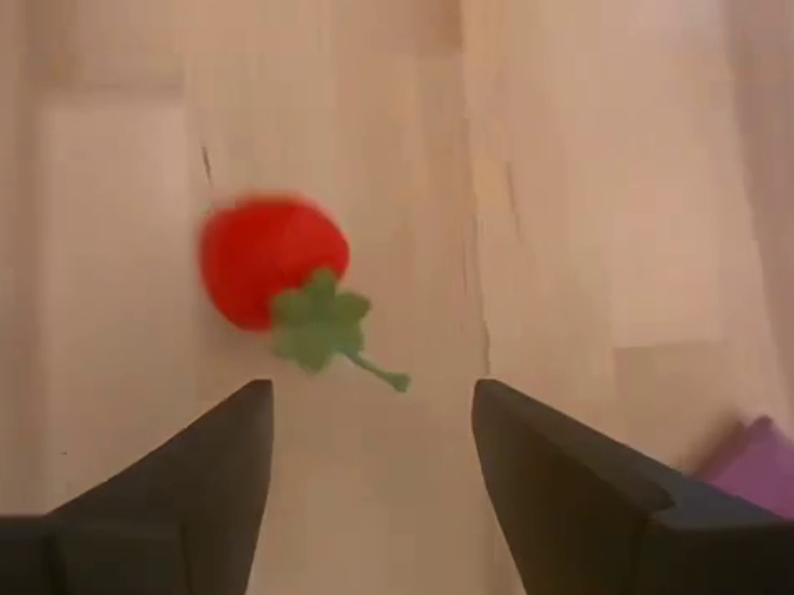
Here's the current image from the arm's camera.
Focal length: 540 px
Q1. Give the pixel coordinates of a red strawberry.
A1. (268, 259)

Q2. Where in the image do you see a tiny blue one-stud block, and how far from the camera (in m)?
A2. No tiny blue one-stud block in this image

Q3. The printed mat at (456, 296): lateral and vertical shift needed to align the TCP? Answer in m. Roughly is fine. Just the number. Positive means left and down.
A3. Not visible

